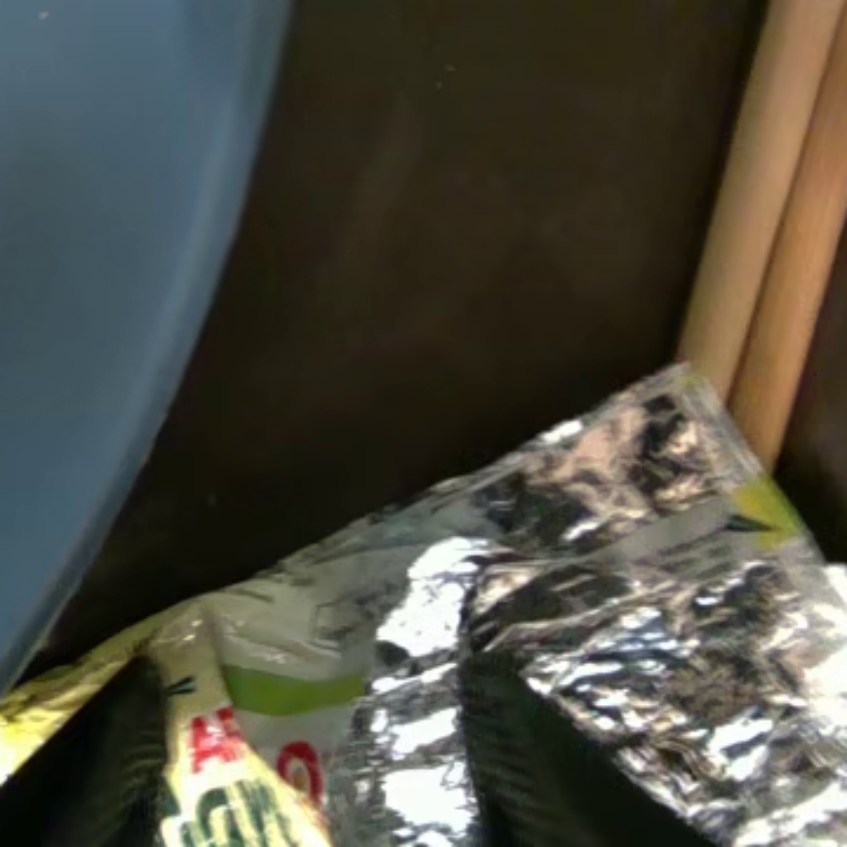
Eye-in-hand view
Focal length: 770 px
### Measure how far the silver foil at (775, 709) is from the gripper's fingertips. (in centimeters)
6

